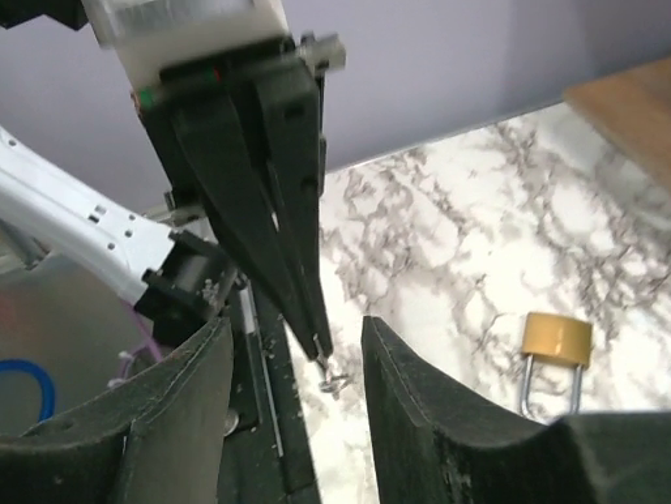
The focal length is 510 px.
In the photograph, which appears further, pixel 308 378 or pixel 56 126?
pixel 56 126

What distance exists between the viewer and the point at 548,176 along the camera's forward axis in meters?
0.634

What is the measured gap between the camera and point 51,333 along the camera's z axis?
60.9 centimetres

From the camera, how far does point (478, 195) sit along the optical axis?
0.636 meters

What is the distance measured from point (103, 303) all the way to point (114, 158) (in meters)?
0.198

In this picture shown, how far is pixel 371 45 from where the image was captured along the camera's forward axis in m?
0.659

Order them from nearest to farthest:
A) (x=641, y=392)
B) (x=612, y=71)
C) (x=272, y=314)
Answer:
1. (x=641, y=392)
2. (x=272, y=314)
3. (x=612, y=71)

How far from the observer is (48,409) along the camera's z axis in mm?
527

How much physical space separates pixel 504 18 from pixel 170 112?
0.633 m

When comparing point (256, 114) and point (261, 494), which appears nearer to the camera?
point (256, 114)

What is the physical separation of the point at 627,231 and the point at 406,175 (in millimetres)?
267

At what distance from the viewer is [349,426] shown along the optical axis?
0.465m

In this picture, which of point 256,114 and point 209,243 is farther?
point 209,243

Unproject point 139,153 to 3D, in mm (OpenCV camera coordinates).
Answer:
(-265, -133, 683)

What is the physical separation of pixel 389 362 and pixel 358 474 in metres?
0.371

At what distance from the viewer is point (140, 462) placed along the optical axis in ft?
0.215

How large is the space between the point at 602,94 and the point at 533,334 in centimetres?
40.8

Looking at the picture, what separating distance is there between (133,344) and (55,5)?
16.51 inches

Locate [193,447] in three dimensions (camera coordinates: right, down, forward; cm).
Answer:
(-2.6, 3.6, 9.4)

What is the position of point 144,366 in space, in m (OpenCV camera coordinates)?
(-0.209, 0.125, 0.550)

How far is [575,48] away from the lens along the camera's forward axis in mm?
737

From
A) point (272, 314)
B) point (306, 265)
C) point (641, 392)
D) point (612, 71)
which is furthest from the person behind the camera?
point (612, 71)

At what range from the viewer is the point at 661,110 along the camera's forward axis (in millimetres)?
659
